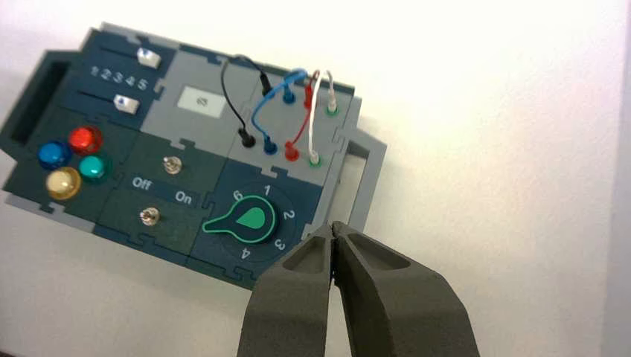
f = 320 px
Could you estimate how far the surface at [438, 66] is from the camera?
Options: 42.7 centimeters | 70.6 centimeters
42.7 centimeters
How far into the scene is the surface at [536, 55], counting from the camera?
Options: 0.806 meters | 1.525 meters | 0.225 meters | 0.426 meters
0.426 meters
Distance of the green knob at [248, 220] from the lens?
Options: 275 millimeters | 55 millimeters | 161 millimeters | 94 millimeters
275 millimeters
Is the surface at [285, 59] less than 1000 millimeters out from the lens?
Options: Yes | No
Yes
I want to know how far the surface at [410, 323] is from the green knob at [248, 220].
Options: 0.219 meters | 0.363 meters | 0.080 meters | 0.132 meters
0.219 meters
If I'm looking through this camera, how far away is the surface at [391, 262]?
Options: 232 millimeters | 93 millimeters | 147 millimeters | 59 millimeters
93 millimeters
